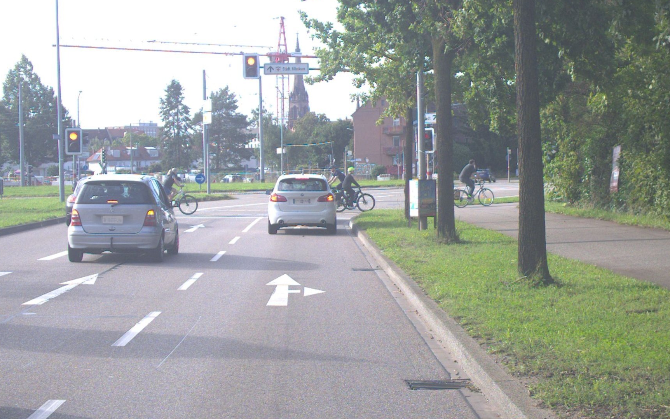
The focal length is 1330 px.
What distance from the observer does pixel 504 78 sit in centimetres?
2872

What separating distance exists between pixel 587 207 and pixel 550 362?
29.3 metres

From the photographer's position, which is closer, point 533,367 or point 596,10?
point 533,367

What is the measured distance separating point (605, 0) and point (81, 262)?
10.2 meters

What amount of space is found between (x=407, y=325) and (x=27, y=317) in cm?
423

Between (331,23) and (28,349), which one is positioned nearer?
(28,349)

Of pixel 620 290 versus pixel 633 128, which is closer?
pixel 620 290

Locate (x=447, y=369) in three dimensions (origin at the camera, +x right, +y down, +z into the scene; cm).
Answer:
(92, 130, 1090)

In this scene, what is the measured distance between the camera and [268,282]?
65.0 ft

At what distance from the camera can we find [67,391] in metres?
9.83

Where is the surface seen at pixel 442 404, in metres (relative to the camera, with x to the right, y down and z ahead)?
(0.74, 1.34, 9.22)

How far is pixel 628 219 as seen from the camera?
105 feet

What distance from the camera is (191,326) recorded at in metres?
13.9

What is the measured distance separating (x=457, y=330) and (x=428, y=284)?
4925 millimetres

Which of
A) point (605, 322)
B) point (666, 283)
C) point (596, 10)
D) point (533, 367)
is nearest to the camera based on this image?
point (533, 367)

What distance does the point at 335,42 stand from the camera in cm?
3511

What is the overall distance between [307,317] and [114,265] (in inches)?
340

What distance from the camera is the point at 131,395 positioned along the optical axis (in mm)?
9564

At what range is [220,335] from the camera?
1318 centimetres

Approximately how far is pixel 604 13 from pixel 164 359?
9.58m

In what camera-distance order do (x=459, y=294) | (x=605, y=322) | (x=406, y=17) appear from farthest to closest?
(x=406, y=17) > (x=459, y=294) > (x=605, y=322)

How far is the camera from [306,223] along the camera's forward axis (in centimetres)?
3418

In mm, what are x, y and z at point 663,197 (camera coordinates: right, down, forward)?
(7362, -258, 29856)
